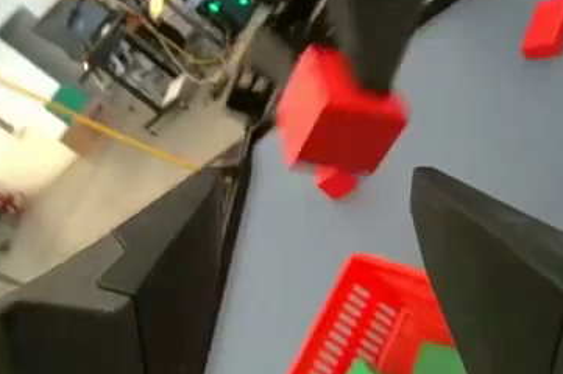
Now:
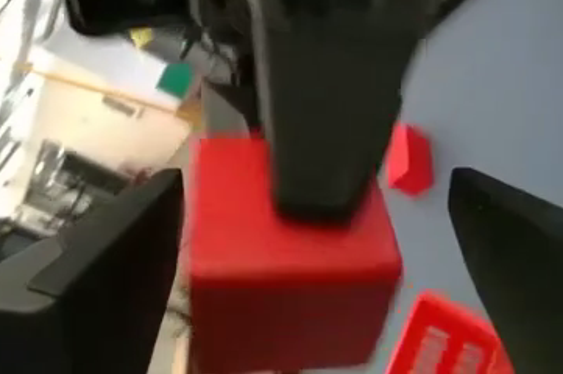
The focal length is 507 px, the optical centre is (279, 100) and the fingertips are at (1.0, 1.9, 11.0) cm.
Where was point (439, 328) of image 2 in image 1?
[362, 286]
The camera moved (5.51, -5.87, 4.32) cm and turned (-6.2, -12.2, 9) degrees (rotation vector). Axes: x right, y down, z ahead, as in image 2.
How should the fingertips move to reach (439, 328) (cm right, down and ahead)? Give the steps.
In image 1: (362, 286)
Lens distortion: small
With the camera's turn undone = (362, 286) rotated by (6.2, 12.2, -9) degrees = (499, 212)
Disparity in y = 212 - 328 = -116 px
Pixels from centre = 212 - 100 = 112 px
Depth = (focal length * move down - pixels from centre * move ahead) / disparity = (507 * (-5.87) - 112 * 4.32) / (-116) = (-2976.09 - 483.84) / (-116) = -3459.93 / (-116) = 29.8 cm
Right of the camera = (x - centre x) * depth / focal length = (439 - 279) * 29.8 / 507 = 9.4 cm
Down from the camera = (y - centre y) * depth / focal length = (328 - 100) * 29.8 / 507 = 13.4 cm
Offset = (right, down, depth) - fingertips = (9.4, 13.4, 29.8) - (1.0, 1.9, 11.0) = (8.4, 11.5, 18.8) cm
If I closed now, would that point be between the fingertips? no
